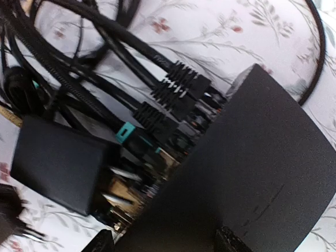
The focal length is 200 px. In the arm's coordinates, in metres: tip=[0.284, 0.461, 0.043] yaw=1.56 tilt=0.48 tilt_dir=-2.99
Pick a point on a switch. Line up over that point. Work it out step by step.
Switch: at (253, 162)
Going straight down, the gripper lands at: (165, 238)
Error right in the picture ≈ 0.045 m
Error up in the picture ≈ 0.039 m
Picture right, in the arm's axes = (cos(yaw), sin(yaw)) = (cos(1.56), sin(1.56)) = (0.011, 1.000)
Picture up, in the arm's axes = (-sin(yaw), cos(yaw)) = (-1.000, 0.011)
Move = error right × picture right + error up × picture up = 0.045 × (0.011, 1.000) + 0.039 × (-1.000, 0.011) = (-0.039, 0.045) m
Goal = tip + move = (0.284, 0.461) + (-0.039, 0.045) = (0.245, 0.506) m
Distance to move = √((-0.039)² + 0.045²) = 0.060 m
Lined up already (within 0.02 m)? 0.060 ≥ 0.02, so no
